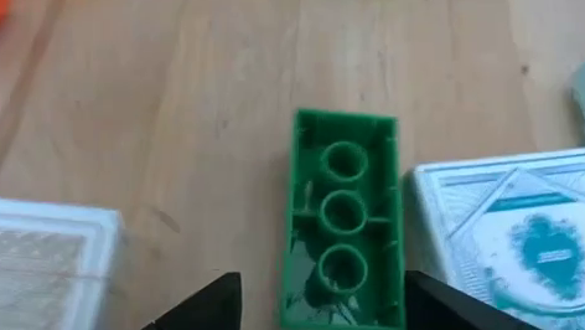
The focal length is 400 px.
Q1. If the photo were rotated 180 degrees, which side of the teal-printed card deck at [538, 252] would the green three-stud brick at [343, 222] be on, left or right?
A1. Right.

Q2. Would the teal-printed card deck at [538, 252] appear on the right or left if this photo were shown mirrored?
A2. Left.

